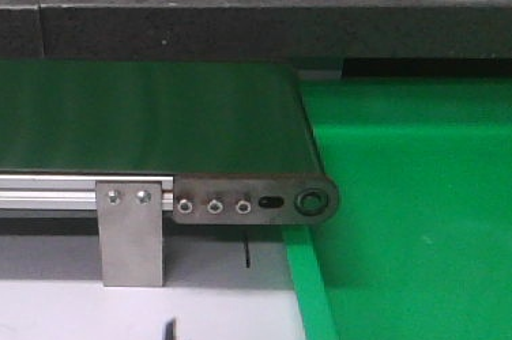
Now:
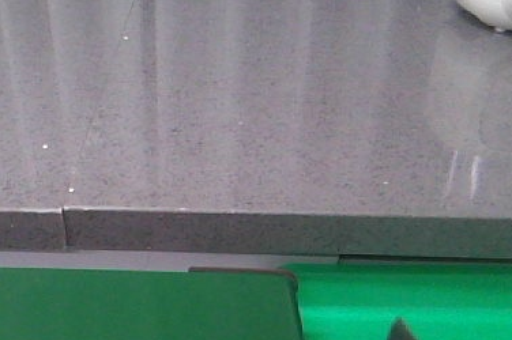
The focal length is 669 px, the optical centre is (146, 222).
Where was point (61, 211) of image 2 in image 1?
[38, 8]
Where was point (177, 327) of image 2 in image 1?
[165, 99]
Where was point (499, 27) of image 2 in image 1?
out of view
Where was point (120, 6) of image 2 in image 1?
out of view
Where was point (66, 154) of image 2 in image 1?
out of view
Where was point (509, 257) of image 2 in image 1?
out of view
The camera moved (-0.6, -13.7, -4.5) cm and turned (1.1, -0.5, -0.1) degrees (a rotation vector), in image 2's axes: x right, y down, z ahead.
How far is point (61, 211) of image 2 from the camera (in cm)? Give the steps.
In image 1: (38, 8)
Lens distortion: small
Without the rotation = (38, 8) rotated by (-1.1, 0.5, 0.1) degrees = (45, 22)
Shift in y = 22 - 211 = -189 px
Pixels from centre = 22 - 222 = -200 px
Depth = (focal length * move down - pixels from centre * move ahead) / shift = (669 * (-13.7) - (-200) * (-4.5)) / (-189) = (-9165.3 - 900) / (-189) = -10065.3 / (-189) = 53.3 cm
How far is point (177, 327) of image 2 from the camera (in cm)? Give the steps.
In image 1: (165, 99)
Lens distortion: small
Without the rotation = (165, 99) rotated by (-1.1, 0.5, 0.1) degrees = (171, 112)
Shift in y = 112 - 327 = -215 px
Pixels from centre = 112 - 222 = -110 px
Depth = (focal length * move down - pixels from centre * move ahead) / shift = (669 * (-13.7) - (-110) * (-4.5)) / (-215) = (-9165.3 - 495) / (-215) = -9660.3 / (-215) = 44.9 cm
